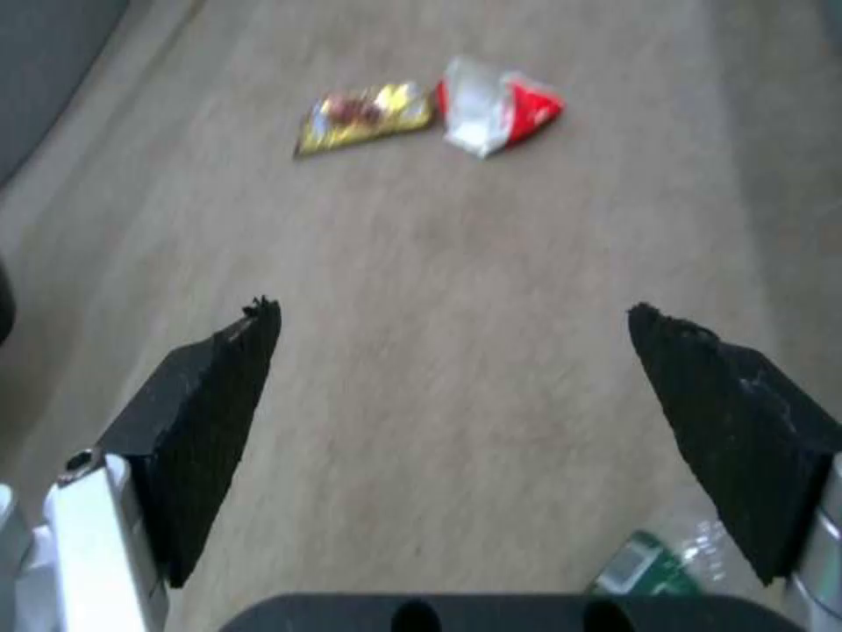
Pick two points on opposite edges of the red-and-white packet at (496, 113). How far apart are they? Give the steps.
True span ~ 13.8 cm
Edges: (437, 88), (536, 131)
Apparent span = sqrt((536 - 437)**2 + (131 - 88)**2) = 108 px
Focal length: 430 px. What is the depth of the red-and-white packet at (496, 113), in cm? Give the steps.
Distance from the camera = focal length * true span / apparent span = 430 * 13.8 / 108 = 54.9 cm
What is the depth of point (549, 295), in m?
0.428
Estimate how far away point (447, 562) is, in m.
0.337
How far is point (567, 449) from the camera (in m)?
0.357
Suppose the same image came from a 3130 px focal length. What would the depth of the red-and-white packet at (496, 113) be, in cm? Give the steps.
Distance from the camera = focal length * true span / apparent span = 3130 * 13.8 / 108 = 399.9 cm
